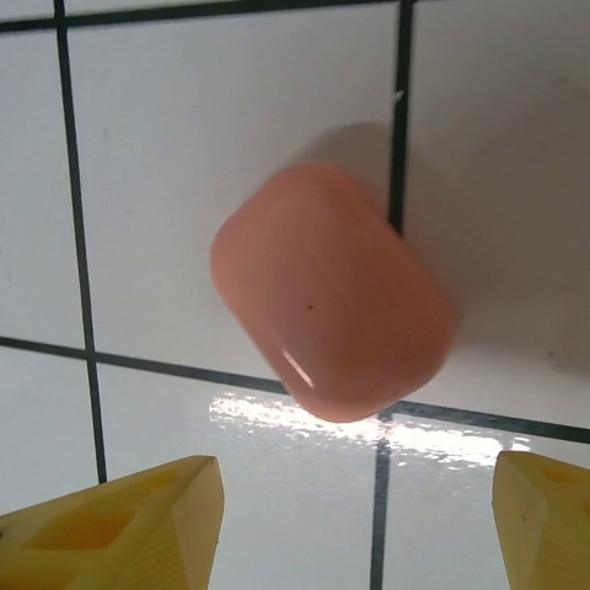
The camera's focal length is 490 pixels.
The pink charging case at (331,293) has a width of 6 cm.
